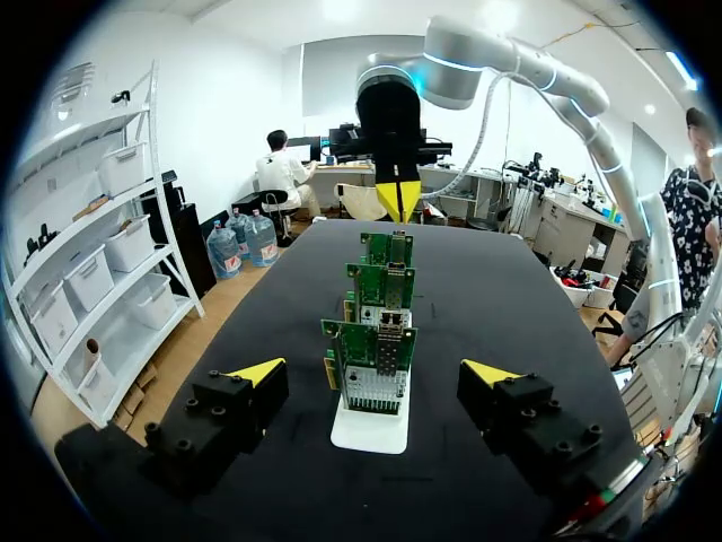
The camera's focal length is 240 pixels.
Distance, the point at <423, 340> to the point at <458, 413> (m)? 0.126 metres
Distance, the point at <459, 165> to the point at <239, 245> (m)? 2.587 metres
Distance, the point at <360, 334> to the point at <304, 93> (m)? 3.511 metres
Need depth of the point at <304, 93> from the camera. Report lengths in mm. Roughly 2423 millimetres from the viewpoint.
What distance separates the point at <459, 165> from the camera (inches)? It's 99.8 inches away.
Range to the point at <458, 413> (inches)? The depth is 9.2 inches.
